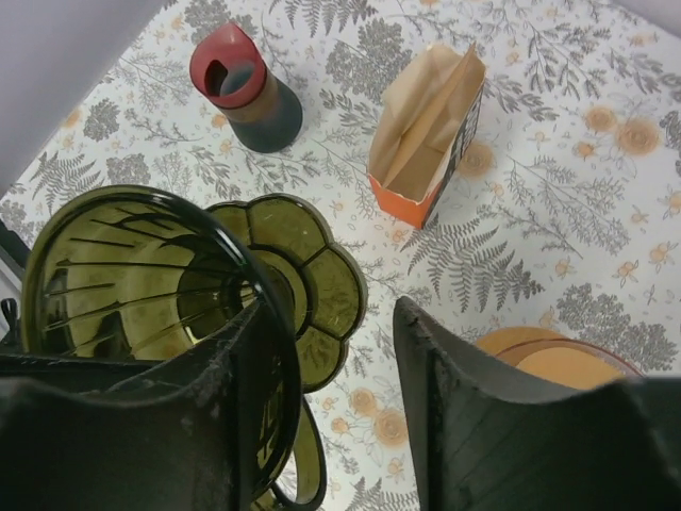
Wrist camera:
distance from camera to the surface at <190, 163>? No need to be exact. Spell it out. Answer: Twenty-one inches.
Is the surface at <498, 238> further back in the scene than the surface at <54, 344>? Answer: Yes.
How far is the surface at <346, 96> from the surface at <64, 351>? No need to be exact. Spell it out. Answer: Seventeen inches.
